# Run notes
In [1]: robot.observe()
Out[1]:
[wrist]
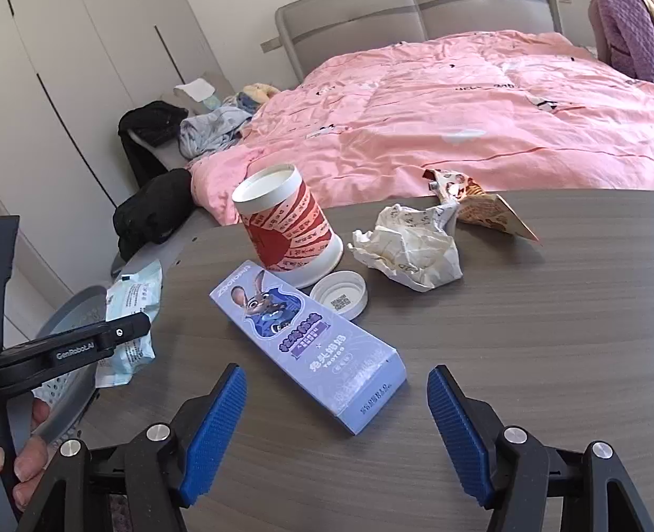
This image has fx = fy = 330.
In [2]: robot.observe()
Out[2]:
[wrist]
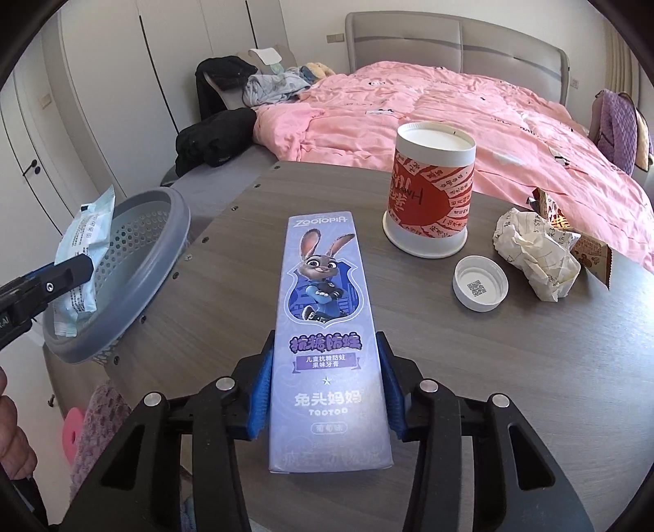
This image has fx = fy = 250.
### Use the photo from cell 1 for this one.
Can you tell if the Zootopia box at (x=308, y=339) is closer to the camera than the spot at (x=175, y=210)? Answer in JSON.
{"value": true}

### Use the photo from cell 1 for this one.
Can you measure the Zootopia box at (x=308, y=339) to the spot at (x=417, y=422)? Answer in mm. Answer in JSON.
{"value_mm": 72}

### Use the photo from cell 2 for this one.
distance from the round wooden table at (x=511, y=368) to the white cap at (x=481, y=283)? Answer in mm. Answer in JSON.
{"value_mm": 63}

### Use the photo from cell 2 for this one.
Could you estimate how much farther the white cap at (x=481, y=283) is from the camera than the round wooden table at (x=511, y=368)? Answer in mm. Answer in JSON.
{"value_mm": 38}

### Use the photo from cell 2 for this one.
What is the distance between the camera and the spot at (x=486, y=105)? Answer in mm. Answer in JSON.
{"value_mm": 737}

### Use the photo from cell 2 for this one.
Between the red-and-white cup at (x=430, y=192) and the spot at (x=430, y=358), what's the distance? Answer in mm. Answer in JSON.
{"value_mm": 97}

